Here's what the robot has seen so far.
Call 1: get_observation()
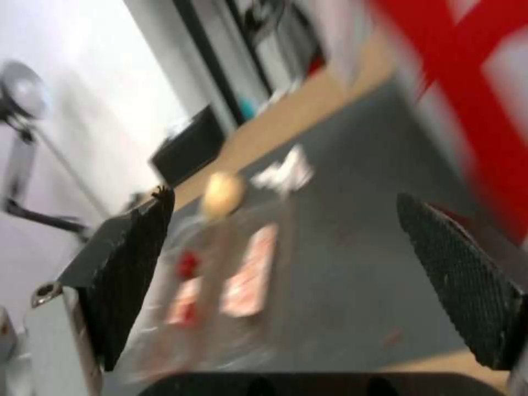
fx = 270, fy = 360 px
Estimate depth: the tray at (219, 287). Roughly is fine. Approximately 39cm.
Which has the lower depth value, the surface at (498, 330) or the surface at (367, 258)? The surface at (498, 330).
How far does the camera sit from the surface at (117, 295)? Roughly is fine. Approximately 8cm.
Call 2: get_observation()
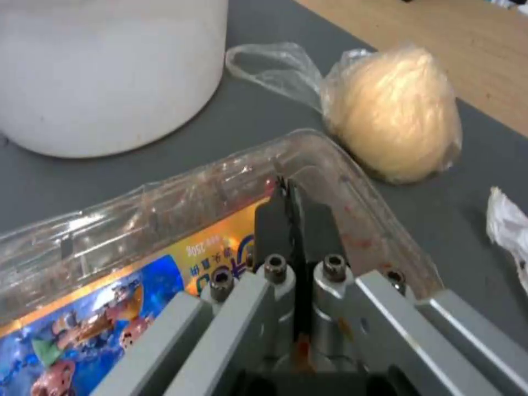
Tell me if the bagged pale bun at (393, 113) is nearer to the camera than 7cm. No.
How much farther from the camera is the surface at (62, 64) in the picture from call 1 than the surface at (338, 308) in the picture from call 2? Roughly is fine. 75cm.
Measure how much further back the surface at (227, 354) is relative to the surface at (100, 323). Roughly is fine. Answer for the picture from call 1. Approximately 24cm.
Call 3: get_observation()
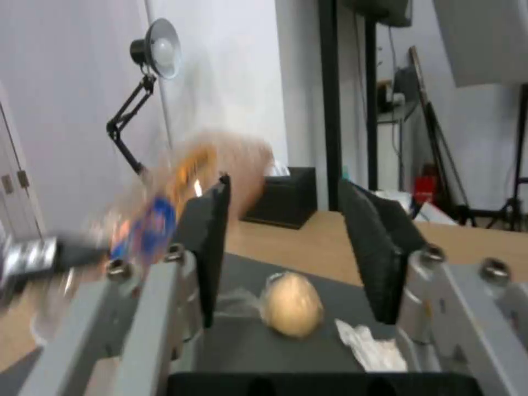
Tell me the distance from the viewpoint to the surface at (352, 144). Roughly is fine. Approximately 122cm.
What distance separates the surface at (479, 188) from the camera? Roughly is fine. Approximately 237cm.
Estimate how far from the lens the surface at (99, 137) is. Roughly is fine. Approximately 114cm.
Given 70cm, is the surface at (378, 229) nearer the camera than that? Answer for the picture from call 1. Yes.
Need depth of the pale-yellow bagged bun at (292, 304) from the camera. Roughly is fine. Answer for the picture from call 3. Approximately 37cm.
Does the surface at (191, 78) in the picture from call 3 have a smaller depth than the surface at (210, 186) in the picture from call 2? No.
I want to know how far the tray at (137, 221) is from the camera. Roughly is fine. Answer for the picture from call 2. Approximately 16cm.
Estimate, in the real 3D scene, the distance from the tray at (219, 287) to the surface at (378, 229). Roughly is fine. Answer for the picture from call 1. Approximately 23cm.
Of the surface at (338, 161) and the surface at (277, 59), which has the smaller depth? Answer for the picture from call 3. The surface at (277, 59).
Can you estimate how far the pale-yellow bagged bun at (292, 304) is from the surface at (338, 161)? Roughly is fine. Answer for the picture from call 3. Approximately 54cm.
